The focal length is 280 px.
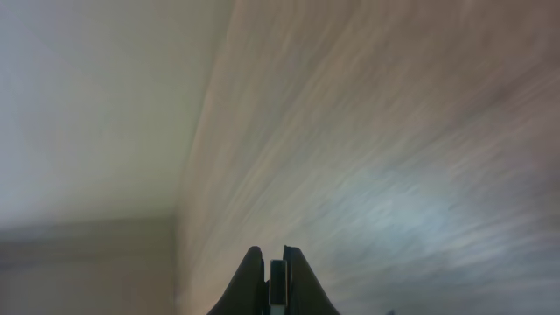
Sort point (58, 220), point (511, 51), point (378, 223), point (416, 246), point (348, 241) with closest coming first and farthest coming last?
point (511, 51) → point (416, 246) → point (378, 223) → point (348, 241) → point (58, 220)

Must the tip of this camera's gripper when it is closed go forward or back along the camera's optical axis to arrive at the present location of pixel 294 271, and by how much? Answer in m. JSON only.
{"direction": "back", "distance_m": 0.021}

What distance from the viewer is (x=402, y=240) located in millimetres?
147

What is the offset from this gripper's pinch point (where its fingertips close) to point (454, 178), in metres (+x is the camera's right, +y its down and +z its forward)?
(0.078, -0.025, 0.029)

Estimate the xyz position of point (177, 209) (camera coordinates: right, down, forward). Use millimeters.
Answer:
(-307, 162, 868)

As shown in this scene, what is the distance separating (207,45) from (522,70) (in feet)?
1.446

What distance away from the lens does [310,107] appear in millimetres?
226

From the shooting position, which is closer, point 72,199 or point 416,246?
point 416,246

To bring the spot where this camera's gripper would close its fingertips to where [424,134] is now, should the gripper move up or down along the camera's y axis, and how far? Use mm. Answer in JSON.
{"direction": "up", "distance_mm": 46}

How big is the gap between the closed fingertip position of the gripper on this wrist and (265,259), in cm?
21.3

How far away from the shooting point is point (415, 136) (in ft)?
0.463

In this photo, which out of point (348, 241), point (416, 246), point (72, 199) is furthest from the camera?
point (72, 199)

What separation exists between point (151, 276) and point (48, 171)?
44.8 centimetres

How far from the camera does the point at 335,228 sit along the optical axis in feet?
0.639

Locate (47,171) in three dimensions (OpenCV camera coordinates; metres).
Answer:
(-0.526, 0.035, 0.644)

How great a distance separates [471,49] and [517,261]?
0.085m

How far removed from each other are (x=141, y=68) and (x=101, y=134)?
0.201 m

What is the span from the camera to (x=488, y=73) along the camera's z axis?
0.112m

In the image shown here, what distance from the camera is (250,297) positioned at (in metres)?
0.061

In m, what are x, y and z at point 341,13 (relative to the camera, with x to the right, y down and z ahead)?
(0.044, -0.098, 0.194)

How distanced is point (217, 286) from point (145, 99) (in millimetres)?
361

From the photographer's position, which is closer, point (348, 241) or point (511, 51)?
point (511, 51)

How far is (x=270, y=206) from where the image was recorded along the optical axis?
287mm

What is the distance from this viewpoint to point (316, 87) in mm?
219

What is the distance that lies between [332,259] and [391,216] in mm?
63

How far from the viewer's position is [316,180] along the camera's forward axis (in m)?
0.216

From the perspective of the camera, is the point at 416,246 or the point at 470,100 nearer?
the point at 470,100
